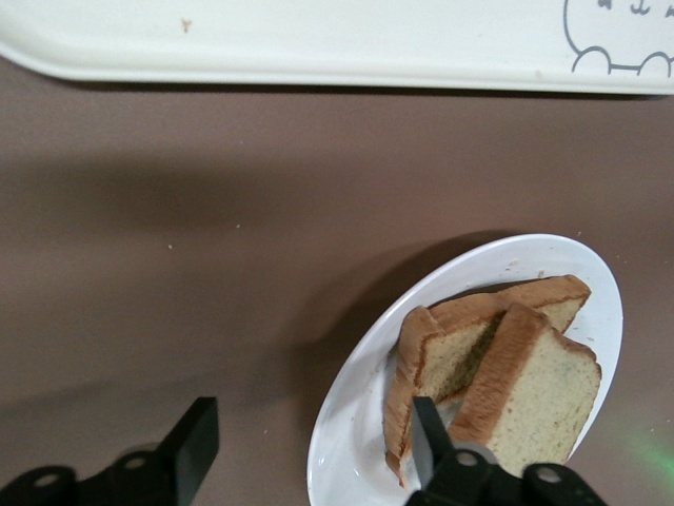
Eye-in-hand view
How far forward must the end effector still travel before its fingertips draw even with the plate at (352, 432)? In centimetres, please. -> About 5 centimetres
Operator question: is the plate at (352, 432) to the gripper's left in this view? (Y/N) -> N
